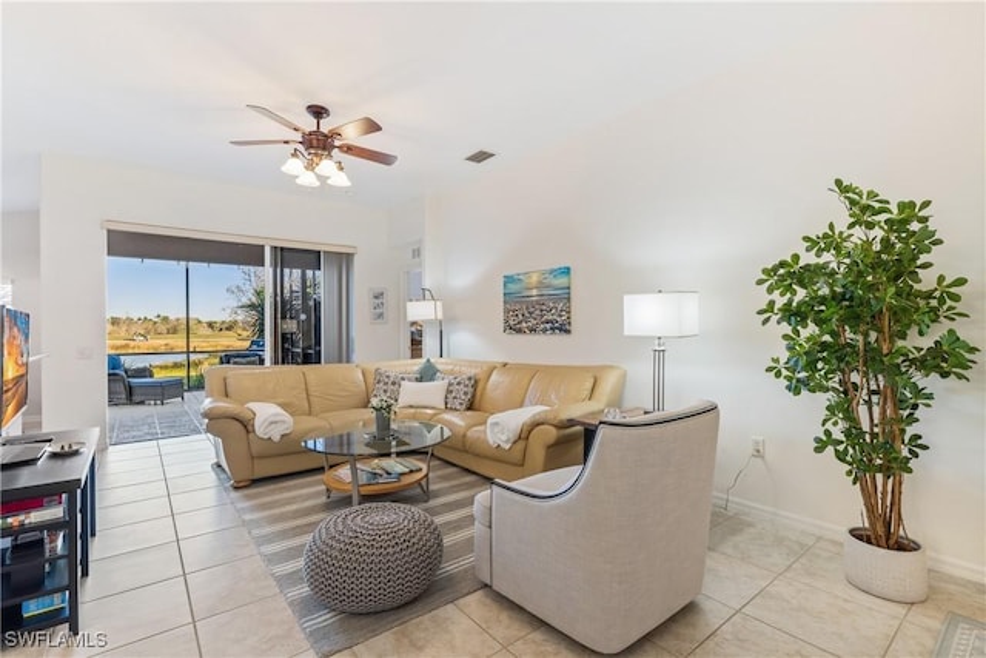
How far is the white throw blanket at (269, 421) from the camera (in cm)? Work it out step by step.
Edge pixels: (245, 404), (292, 430)
Actual span ≈ 40.1 cm
Span in pixels = √((292 − 245)² + (430 − 404)²) = 54 px
Focal length ≈ 450 px
Distance from the camera = focal length × actual span / span in pixels = 450 × 40.1 / 54 = 334.2 cm
